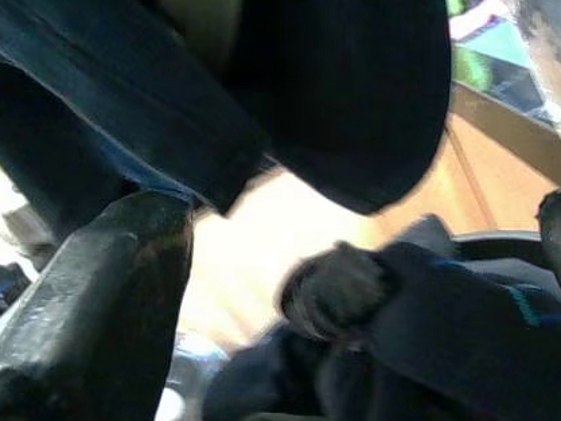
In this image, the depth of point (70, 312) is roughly 0.062m.
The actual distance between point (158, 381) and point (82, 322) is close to 0.020m.
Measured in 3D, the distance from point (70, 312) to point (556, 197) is 0.079m.
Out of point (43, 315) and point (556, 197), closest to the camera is point (43, 315).
